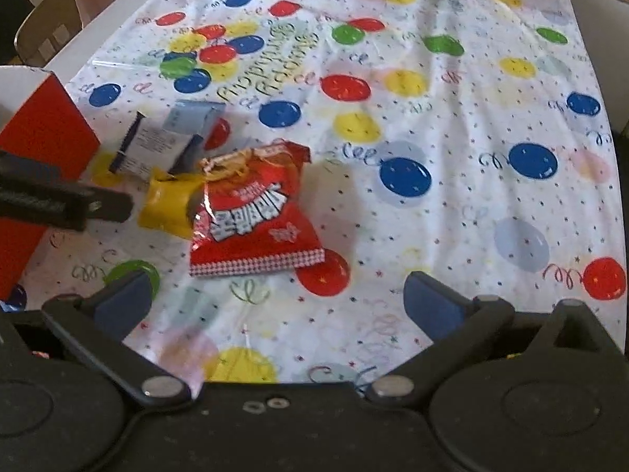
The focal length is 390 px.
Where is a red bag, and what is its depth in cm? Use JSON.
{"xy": [251, 227], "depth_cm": 28.1}
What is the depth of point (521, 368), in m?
0.055
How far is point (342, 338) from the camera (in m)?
0.246
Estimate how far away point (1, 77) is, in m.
0.367
